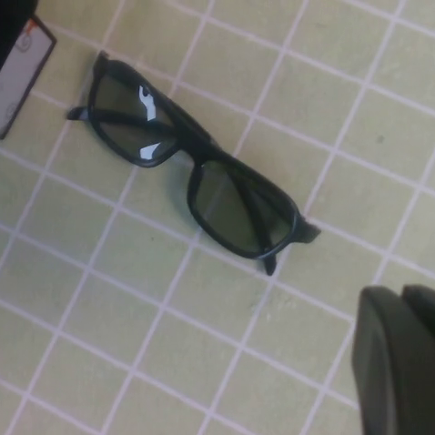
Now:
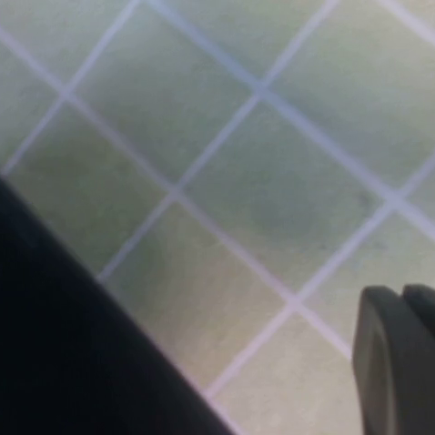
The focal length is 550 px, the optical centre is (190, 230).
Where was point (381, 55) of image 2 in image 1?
out of view
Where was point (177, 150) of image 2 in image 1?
out of view
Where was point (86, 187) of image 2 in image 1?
out of view
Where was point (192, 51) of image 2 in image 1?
out of view
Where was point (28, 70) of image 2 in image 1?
out of view
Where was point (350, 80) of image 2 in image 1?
out of view
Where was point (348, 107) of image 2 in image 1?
out of view
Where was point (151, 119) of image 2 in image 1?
out of view
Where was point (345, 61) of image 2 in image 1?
out of view
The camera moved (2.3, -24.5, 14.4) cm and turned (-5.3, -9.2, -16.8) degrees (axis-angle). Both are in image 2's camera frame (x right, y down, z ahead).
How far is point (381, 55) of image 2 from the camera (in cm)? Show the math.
Same point in image 1: out of view, so can't triangulate
Depth by eye: about 16.0 cm
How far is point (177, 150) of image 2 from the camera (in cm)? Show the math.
Same point in image 1: out of view, so can't triangulate
Depth by eye: about 17.8 cm
